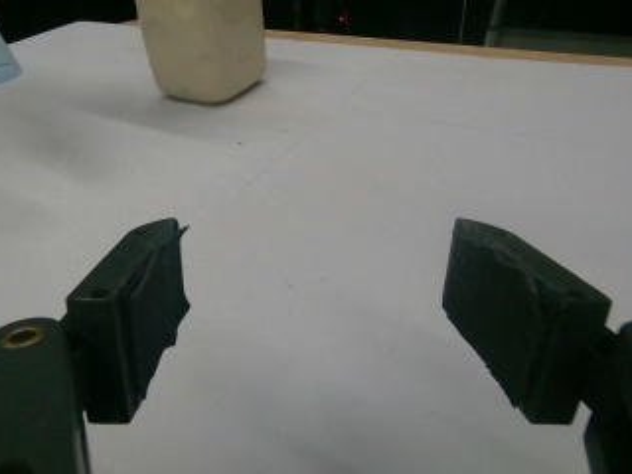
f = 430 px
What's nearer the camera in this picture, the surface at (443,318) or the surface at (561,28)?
It looks like the surface at (443,318) is nearer.
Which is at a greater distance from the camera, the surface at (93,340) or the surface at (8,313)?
Probably the surface at (8,313).
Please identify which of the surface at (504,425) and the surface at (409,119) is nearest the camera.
That's the surface at (504,425).
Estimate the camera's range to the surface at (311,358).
The surface at (311,358) sits about 16.0 cm away.
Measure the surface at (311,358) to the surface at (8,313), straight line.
They're about 13.6 cm apart.
